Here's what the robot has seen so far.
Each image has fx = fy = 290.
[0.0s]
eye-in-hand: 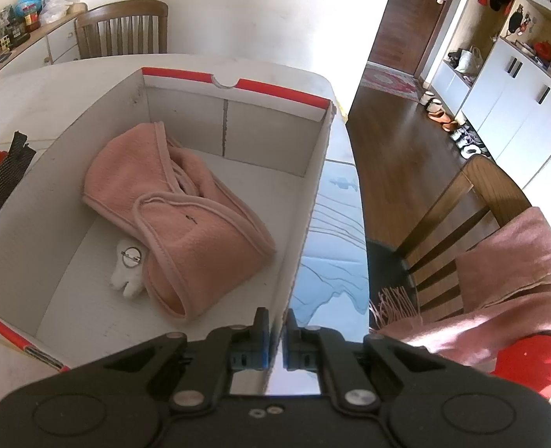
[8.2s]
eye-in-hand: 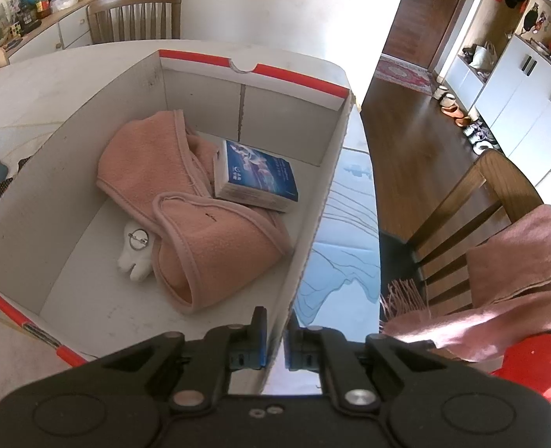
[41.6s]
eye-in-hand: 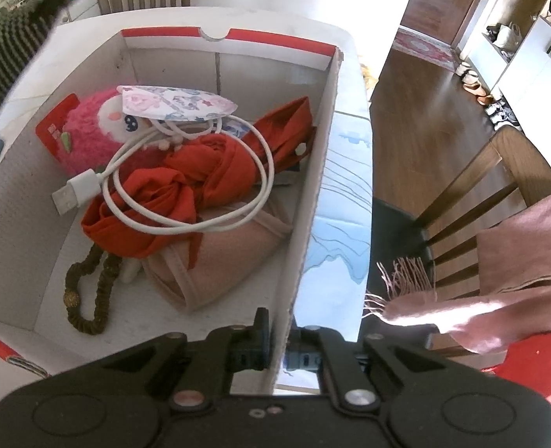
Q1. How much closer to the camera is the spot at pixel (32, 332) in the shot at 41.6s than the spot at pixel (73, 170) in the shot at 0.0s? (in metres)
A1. 0.047 m

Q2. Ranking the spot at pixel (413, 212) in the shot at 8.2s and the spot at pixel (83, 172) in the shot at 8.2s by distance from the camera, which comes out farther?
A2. The spot at pixel (413, 212) in the shot at 8.2s

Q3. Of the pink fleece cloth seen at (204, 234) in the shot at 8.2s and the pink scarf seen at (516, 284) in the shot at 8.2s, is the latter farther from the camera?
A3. Yes

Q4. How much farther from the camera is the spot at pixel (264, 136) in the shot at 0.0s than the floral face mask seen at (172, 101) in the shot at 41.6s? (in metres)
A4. 0.128 m

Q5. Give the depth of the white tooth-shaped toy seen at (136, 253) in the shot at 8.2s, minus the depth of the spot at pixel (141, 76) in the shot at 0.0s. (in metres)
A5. -0.040 m

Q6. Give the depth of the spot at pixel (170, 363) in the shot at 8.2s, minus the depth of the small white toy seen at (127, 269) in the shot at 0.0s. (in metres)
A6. -0.145 m

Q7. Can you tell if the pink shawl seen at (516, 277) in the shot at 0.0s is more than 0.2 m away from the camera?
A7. Yes

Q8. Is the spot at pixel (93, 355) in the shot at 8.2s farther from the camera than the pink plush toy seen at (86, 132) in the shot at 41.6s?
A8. Yes

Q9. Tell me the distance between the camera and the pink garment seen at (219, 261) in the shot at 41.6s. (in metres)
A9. 0.184 m

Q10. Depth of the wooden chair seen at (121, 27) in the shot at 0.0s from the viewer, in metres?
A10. 0.885 m

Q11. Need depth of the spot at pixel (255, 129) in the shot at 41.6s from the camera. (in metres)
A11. 0.200 m

